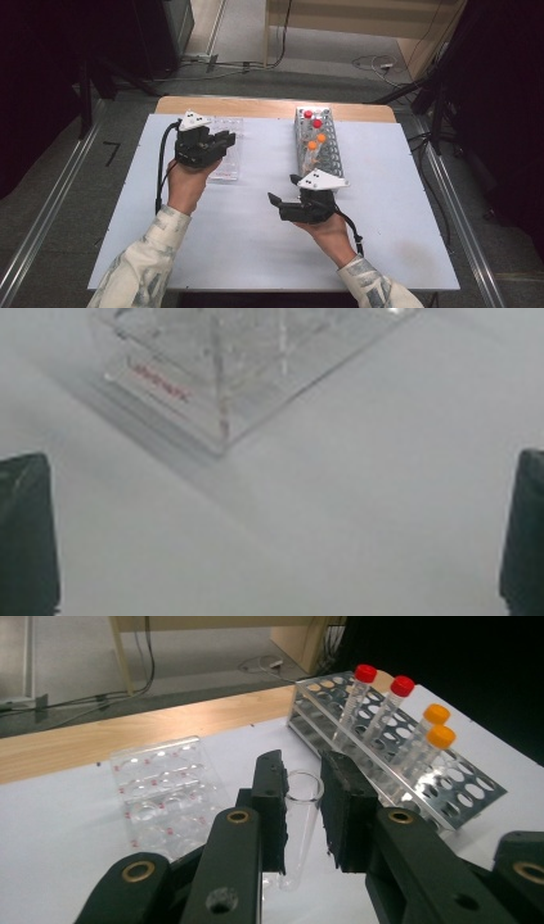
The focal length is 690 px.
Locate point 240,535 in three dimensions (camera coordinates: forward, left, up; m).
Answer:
(0.247, 0.012, -0.026)

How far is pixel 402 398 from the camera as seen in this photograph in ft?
0.98

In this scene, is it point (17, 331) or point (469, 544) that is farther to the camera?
point (17, 331)

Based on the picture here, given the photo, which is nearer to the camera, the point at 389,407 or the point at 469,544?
the point at 469,544

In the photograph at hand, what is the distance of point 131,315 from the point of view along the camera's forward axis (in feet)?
0.87

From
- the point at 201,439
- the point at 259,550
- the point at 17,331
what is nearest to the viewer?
the point at 259,550

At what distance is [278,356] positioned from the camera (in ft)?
0.91

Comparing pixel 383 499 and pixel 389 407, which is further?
pixel 389 407

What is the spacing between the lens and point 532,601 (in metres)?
0.10

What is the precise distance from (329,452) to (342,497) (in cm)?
2.4

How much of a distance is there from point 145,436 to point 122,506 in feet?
0.13

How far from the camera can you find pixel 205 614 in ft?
0.73

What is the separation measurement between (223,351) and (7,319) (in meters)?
0.16

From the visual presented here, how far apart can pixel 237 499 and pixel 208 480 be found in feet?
0.05

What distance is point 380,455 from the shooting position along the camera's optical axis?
0.28 meters

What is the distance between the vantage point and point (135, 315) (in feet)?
0.86

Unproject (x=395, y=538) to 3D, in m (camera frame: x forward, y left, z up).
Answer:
(0.246, -0.043, -0.027)

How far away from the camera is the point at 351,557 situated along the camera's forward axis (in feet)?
0.79

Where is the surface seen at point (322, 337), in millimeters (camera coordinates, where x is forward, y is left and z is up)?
(321, -23, 56)

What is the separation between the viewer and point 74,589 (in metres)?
0.23

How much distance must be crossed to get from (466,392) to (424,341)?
1.51 inches

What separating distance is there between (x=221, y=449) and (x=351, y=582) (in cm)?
7.7

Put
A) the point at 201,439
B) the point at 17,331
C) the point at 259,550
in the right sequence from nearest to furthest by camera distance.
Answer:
the point at 259,550 → the point at 201,439 → the point at 17,331
